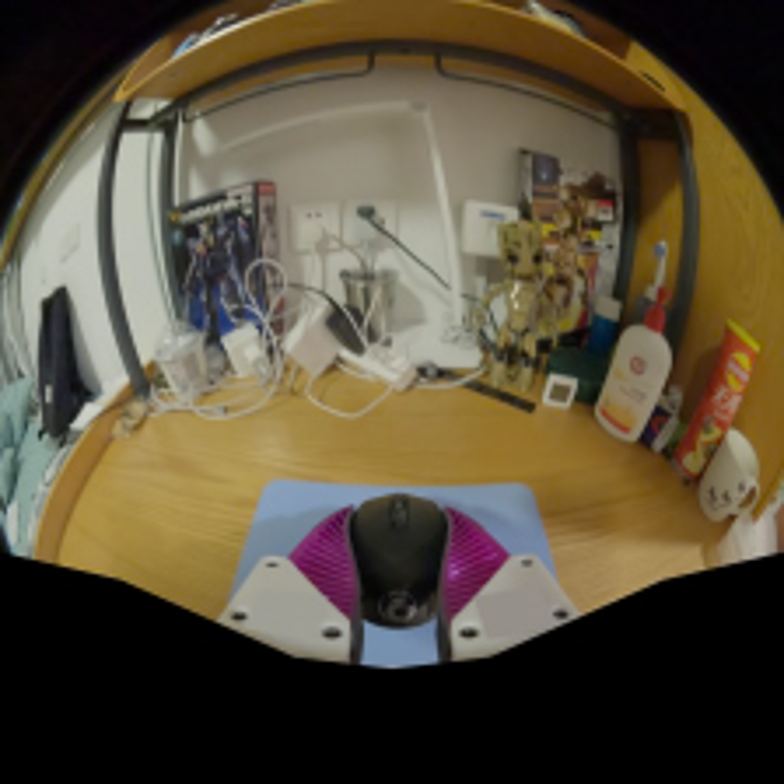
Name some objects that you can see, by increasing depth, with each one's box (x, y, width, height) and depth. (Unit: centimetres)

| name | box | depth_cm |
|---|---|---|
| blue mouse pad | [231, 480, 325, 188] | 25.5 |
| white pump bottle | [595, 287, 77, 154] | 26.4 |
| model kit box | [522, 150, 98, 193] | 35.8 |
| small white square thermometer | [542, 374, 36, 36] | 37.0 |
| model kit box | [168, 182, 112, 158] | 39.1 |
| white power strip | [340, 346, 76, 46] | 41.1 |
| white power adapter | [284, 301, 59, 77] | 41.3 |
| gold robot figure | [472, 217, 88, 175] | 41.6 |
| white power adapter | [220, 322, 50, 56] | 43.3 |

